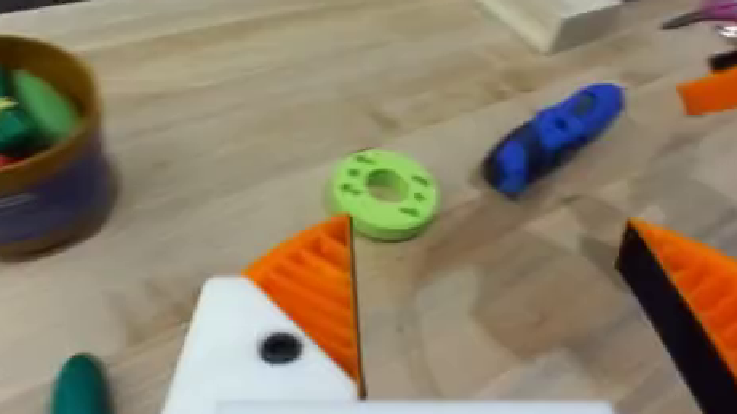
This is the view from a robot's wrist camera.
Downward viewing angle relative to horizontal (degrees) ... 48
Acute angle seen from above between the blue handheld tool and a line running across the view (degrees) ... 42
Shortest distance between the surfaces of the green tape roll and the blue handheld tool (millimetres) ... 53
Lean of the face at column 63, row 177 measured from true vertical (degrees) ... 4
